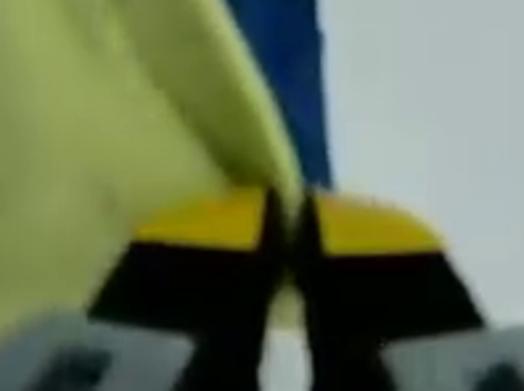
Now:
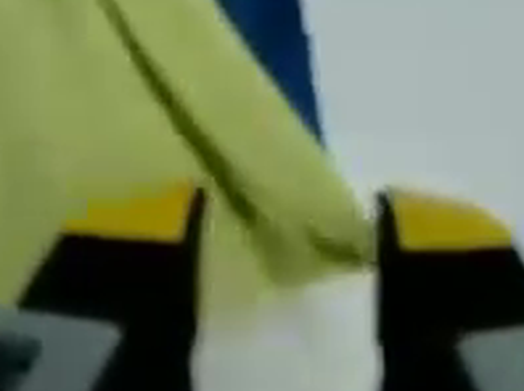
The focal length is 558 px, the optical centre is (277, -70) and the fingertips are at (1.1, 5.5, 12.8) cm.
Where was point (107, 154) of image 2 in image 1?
[113, 156]
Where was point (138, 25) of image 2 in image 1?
[142, 18]
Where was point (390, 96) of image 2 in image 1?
[400, 102]
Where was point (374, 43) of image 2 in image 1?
[389, 45]
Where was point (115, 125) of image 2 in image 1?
[121, 125]
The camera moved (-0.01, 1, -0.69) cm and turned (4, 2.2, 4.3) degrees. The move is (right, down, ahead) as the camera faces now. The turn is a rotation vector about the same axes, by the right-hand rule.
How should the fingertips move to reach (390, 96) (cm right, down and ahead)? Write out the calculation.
Match in image 1: (400, 102)
Lens distortion: noticeable, but triangulation still works here
Without the rotation = (400, 102) rotated by (-4, -2.2, -4.3) degrees = (395, 135)
Disparity in y = 135 - 96 = 39 px
Pixels from centre = 135 - (-70) = 205 px
Depth = (focal length * move down - pixels from centre * move ahead) / disparity = (558 * 1 - 205 * (-0.69)) / 39 = (558 - (-141.45)) / 39 = 699.45 / 39 = 17.9 cm
Right of the camera ~ 3.8 cm
Down from the camera ~ 5.6 cm
From the fingertips = (right, down, depth) - fingertips = (3.8, 5.6, 17.9) - (1.1, 5.5, 12.8) = (2.7, 0.1, 5.1) cm
Between the fingers? no
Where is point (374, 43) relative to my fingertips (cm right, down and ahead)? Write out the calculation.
Match in image 1: (389, 45)
Lens distortion: small
Without the rotation = (389, 45) rotated by (-4, -2.2, -4.3) degrees = (378, 77)
Disparity in y = 77 - 43 = 34 px
Pixels from centre = 77 - (-70) = 147 px
Depth = (focal length * move down - pixels from centre * move ahead) / disparity = (558 * 1 - 147 * (-0.69)) / 34 = (558 - (-101.43)) / 34 = 659.43 / 34 = 19.4 cm
Right of the camera = (x - centre x) * depth / focal length = (374 - 277) * 19.4 / 558 = 3.4 cm
Down from the camera = (y - centre y) * depth / focal length = (43 - (-70)) * 19.4 / 558 = 3.9 cm
From the fingertips = (right, down, depth) - fingertips = (3.4, 3.9, 19.4) - (1.1, 5.5, 12.8) = (2.3, -1.6, 6.6) cm
Between the fingers? no
